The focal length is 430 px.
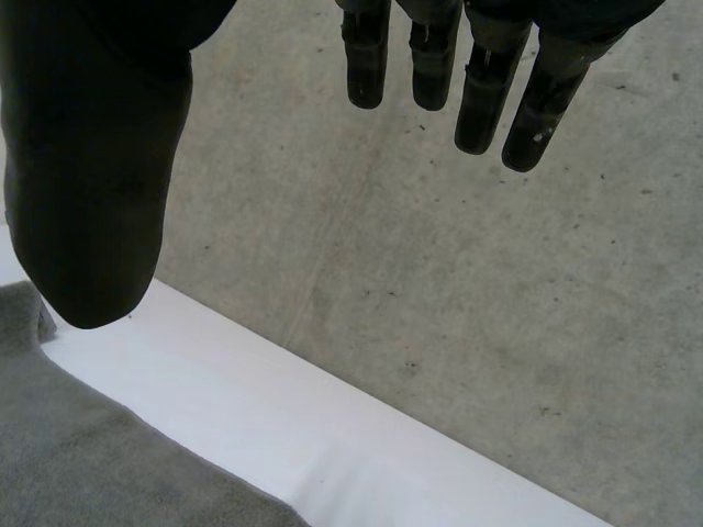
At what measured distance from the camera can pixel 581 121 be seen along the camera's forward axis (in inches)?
23.68

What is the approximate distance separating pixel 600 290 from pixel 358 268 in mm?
354

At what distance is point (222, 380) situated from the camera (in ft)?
1.934

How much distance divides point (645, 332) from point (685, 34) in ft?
1.301

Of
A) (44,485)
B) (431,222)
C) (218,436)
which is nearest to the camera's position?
(44,485)

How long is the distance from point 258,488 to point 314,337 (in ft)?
1.054

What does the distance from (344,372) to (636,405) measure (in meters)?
0.426

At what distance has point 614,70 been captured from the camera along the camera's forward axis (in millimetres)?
587

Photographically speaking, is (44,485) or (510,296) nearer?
(44,485)

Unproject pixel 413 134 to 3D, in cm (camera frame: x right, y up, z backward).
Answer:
(10.3, 19.5, -67.2)

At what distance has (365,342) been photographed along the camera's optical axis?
710 millimetres

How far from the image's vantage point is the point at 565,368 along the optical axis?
24.44 inches

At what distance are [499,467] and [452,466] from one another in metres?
0.095

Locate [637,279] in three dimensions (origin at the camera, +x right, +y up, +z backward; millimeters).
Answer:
(398, -27, -589)

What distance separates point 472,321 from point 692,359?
0.942 ft

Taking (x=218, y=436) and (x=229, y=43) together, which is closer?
(x=218, y=436)

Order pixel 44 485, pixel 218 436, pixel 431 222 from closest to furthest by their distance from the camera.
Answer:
pixel 44 485
pixel 218 436
pixel 431 222

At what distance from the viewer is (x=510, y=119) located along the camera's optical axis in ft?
2.055

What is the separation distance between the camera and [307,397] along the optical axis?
24.60 inches

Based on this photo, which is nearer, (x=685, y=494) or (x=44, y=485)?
(x=44, y=485)

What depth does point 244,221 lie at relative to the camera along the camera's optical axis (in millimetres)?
768

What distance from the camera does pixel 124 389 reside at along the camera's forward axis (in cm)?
49.9

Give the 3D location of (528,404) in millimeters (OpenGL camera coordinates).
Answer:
(269, -215, -638)
